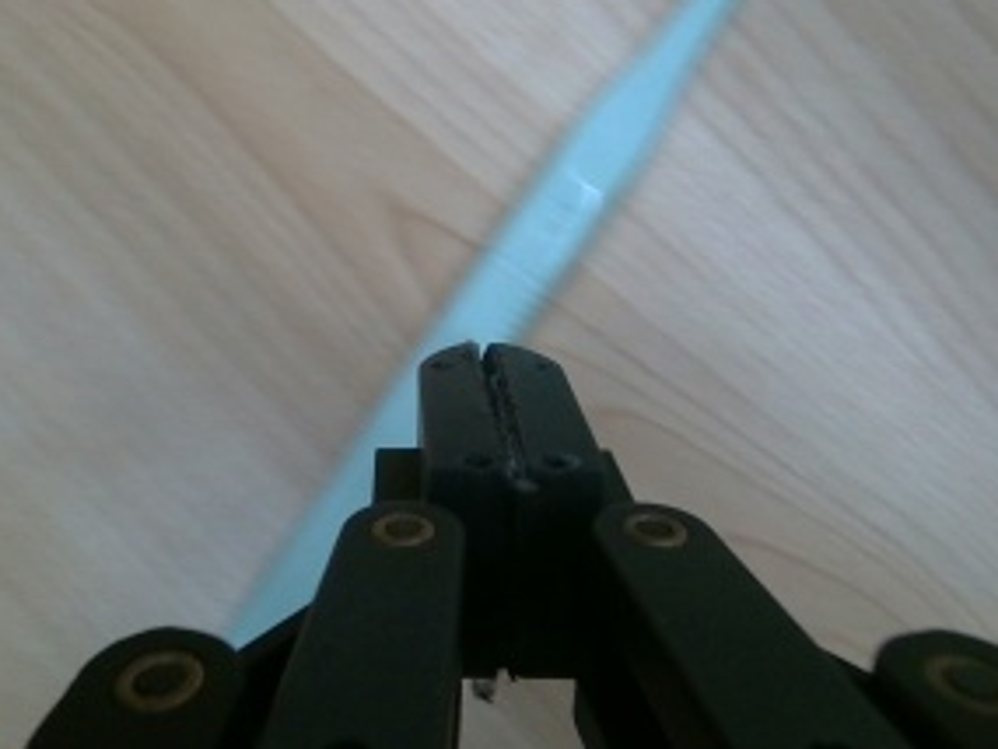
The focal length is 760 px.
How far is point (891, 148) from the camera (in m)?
0.117
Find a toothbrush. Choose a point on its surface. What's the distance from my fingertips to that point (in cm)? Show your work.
Where the fingertips would meet: at (482, 411), depth ≈ 11.2 cm
Toothbrush: at (558, 232), depth ≈ 12.4 cm
Ahead = object depth - fingertip depth = 12.4 - 11.2 = 1.2 cm
Right of the fingertips ≈ 1.3 cm
Down from the fingertips ≈ -2.8 cm
Distance = √(ahead² + right² + down²) = √(1.2² + 1.3² + (-2.8)²) = 3.3 cm
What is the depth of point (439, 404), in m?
0.089
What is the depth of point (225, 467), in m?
0.133
